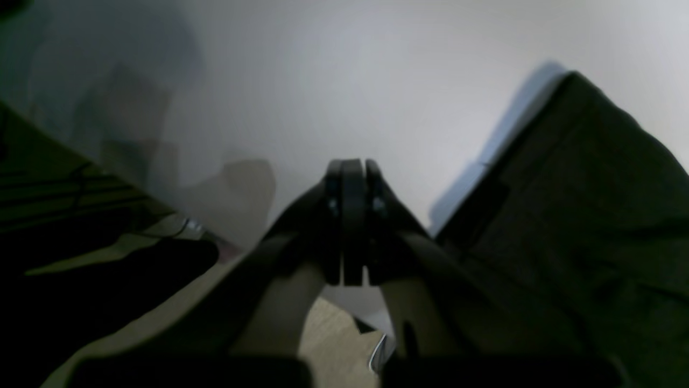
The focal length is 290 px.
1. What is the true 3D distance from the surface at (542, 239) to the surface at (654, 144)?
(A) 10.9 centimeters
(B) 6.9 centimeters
A
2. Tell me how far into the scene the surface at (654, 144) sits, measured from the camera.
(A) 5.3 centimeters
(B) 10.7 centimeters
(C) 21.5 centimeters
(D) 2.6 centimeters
C
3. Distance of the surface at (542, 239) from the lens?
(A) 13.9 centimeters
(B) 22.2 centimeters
B
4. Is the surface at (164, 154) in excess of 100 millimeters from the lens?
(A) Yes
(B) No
A
